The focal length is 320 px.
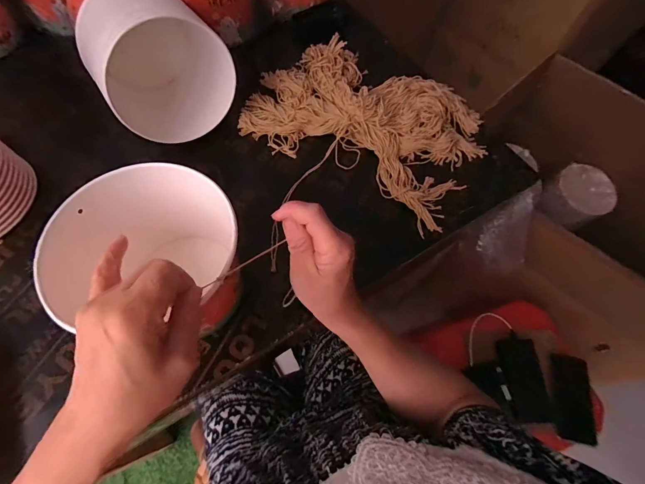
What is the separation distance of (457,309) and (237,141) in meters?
0.755

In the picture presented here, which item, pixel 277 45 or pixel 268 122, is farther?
pixel 277 45

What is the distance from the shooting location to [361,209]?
462 millimetres

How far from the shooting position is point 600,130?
2.633 ft

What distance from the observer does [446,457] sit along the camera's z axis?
26.2 centimetres

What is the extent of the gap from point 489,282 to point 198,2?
0.867 meters

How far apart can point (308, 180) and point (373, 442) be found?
1.094ft

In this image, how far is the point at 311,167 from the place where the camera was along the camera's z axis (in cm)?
48.2

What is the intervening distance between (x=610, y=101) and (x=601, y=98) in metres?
0.036

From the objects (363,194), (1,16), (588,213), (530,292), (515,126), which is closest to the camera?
(363,194)

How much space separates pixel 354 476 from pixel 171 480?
0.957 meters

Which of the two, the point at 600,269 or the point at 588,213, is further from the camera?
the point at 588,213

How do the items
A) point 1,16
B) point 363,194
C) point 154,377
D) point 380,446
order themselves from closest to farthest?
point 154,377 → point 380,446 → point 363,194 → point 1,16

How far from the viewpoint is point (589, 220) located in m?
0.940

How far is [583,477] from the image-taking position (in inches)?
9.11

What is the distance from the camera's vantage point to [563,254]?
2.088 ft

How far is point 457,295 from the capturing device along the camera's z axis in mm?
920

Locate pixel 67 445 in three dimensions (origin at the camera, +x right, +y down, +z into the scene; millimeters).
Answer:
(-151, 120, 192)

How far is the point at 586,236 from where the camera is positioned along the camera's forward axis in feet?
3.342

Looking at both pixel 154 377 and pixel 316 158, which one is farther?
pixel 316 158

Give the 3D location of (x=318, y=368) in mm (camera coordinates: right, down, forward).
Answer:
(-8, 233, 606)

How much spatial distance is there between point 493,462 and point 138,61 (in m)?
0.616

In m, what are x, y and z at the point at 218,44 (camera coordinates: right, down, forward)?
(-0.138, -0.262, 0.425)
